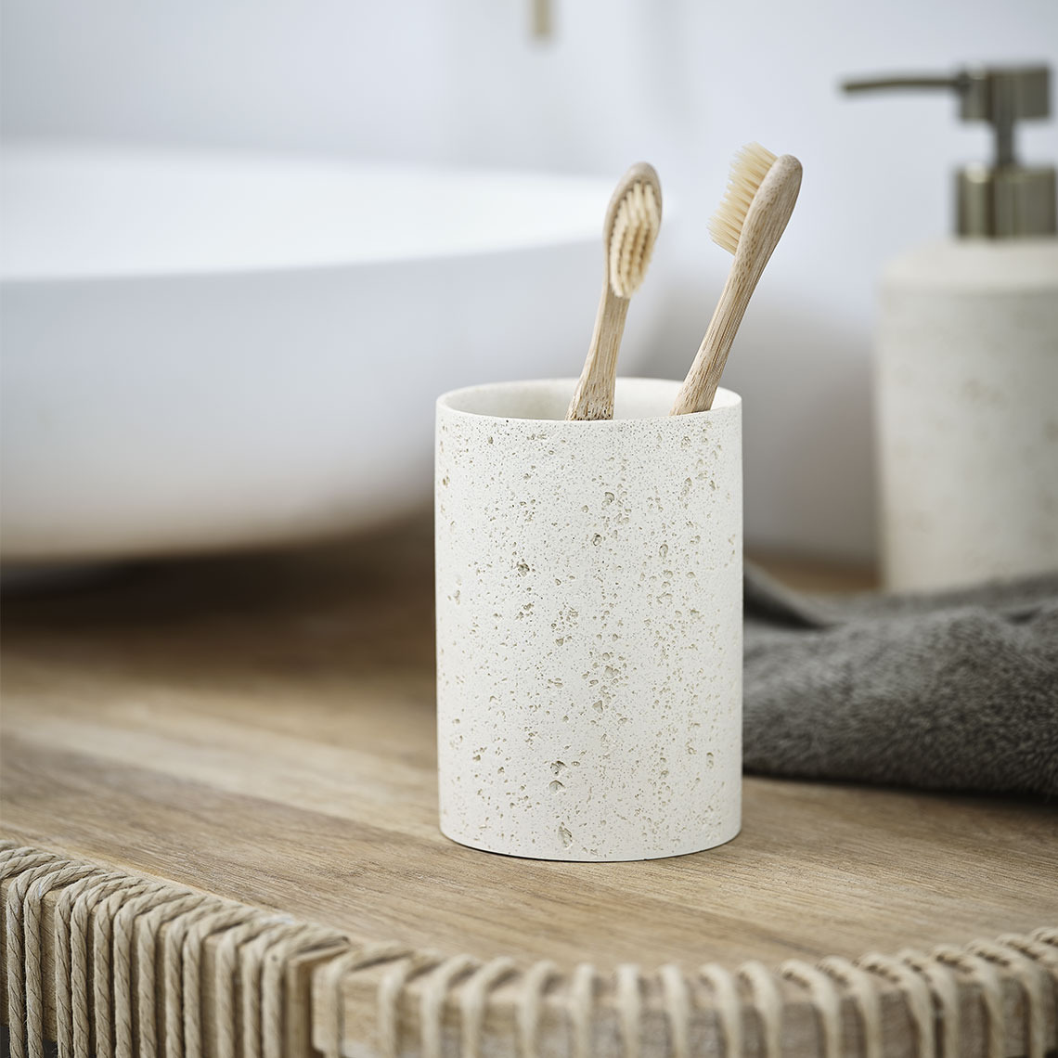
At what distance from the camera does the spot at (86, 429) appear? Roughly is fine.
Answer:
about 0.74 m
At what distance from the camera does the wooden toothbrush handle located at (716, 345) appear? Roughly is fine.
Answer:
about 0.56 m
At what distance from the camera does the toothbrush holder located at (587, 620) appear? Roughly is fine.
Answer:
about 0.56 m
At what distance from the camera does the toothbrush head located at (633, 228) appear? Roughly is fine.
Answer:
about 0.53 m
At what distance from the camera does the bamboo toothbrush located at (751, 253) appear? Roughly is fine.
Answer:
about 0.54 m
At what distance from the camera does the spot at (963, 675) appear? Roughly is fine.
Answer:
about 0.63 m
